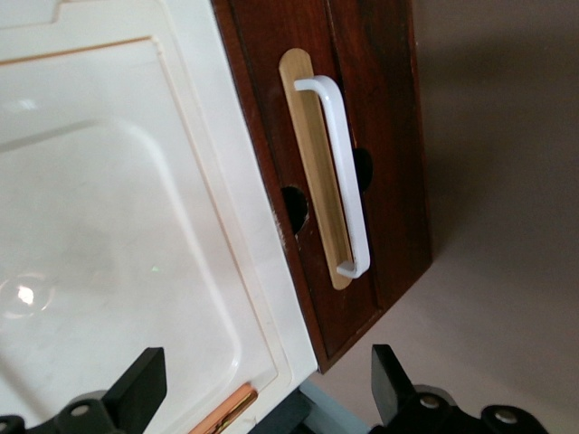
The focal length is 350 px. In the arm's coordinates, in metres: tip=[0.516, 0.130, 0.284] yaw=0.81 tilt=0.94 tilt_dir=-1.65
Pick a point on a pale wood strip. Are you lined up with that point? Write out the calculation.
Pale wood strip: pixel (313, 163)
Where the gripper would land if lowered straight down: (508, 135)
Offset right in the image ≈ -0.086 m
Offset up in the image ≈ 0.004 m
Image right, in the arm's axes = (cos(yaw), sin(yaw)) = (cos(0.81), sin(0.81)) = (0.689, 0.724)
Image up, in the arm's axes = (-sin(yaw), cos(yaw)) = (-0.724, 0.689)
Move = offset right * image right + offset up * image up = -0.086 * (0.689, 0.724) + 0.004 * (-0.724, 0.689) = (-0.062, -0.060) m
Target = tip + move = (0.516, 0.130) + (-0.062, -0.060) = (0.454, 0.070) m
Length of the move = sqrt((-0.062)^2 + (-0.060)^2) = 0.086 m
Lined up (within 0.02 m)? 0.086 >= 0.02, so no
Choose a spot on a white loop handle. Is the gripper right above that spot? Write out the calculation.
White loop handle: pixel (339, 172)
Where the gripper would land if lowered straight down: (508, 135)
Offset right in the image ≈ -0.061 m
Offset up in the image ≈ 0.006 m (as if seen from straight overhead; perspective puts the point's pixel below the landing spot)
Image right, in the arm's axes = (cos(yaw), sin(yaw)) = (cos(0.81), sin(0.81)) = (0.689, 0.724)
Image up, in the arm's axes = (-sin(yaw), cos(yaw)) = (-0.724, 0.689)
Move = offset right * image right + offset up * image up = -0.061 * (0.689, 0.724) + 0.006 * (-0.724, 0.689) = (-0.046, -0.040) m
Target = tip + move = (0.516, 0.130) + (-0.046, -0.040) = (0.470, 0.090) m
Length of the move = sqrt((-0.046)^2 + (-0.040)^2) = 0.061 m
Lined up (within 0.02 m)? 0.061 >= 0.02, so no
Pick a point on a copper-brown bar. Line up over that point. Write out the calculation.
Copper-brown bar: pixel (225, 411)
Where the gripper would land if lowered straight down: (508, 135)
Offset right in the image ≈ -0.041 m
Offset up in the image ≈ -0.137 m
Image right, in the arm's axes = (cos(yaw), sin(yaw)) = (cos(0.81), sin(0.81)) = (0.689, 0.724)
Image up, in the arm's axes = (-sin(yaw), cos(yaw)) = (-0.724, 0.689)
Move = offset right * image right + offset up * image up = -0.041 * (0.689, 0.724) + (-0.137) * (-0.724, 0.689) = (0.071, -0.124) m
Target = tip + move = (0.516, 0.130) + (0.071, -0.124) = (0.587, 0.006) m
Length of the move = sqrt(0.071^2 + (-0.124)^2) = 0.143 m
Lined up before the move (within 0.02 m)? 0.143 >= 0.02, so no
